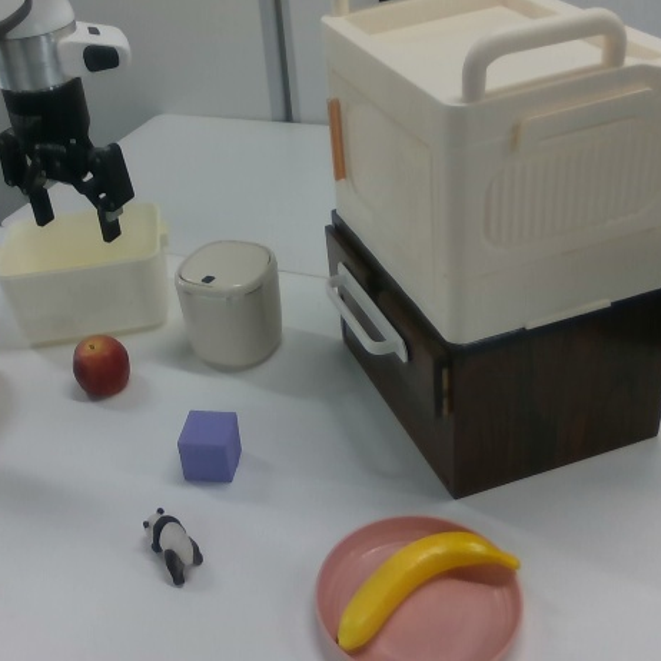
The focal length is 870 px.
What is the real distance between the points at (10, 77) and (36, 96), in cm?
3.2
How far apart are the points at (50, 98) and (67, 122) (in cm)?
2.9
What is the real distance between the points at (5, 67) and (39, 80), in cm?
3.1
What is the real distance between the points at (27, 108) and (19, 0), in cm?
11.3
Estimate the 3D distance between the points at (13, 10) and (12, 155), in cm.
20.9
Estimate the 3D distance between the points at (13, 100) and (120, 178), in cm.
12.1
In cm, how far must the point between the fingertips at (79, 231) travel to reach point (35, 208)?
5.3
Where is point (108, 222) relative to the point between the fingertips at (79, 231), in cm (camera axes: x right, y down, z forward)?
3.7, -0.5, -4.1
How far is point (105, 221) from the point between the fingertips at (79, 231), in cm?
5.6
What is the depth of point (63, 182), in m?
0.871
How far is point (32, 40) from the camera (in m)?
0.759
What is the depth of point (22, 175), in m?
0.917
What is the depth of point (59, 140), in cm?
82.1
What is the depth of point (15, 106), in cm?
80.6
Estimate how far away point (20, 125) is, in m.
0.816
